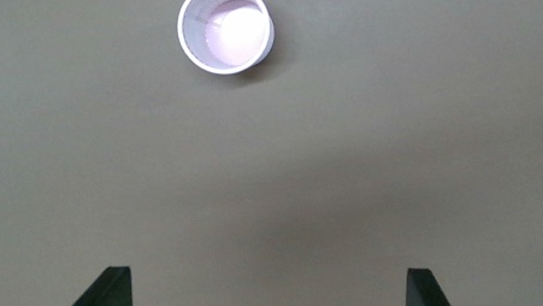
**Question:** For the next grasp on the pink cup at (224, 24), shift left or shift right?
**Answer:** left

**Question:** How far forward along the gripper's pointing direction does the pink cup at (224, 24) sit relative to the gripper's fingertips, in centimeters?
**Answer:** roughly 38.6 cm

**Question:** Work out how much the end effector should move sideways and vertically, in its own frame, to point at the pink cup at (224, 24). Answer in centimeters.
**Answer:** 7.7 cm left / 11.9 cm up

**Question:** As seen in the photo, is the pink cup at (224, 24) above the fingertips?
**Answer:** yes

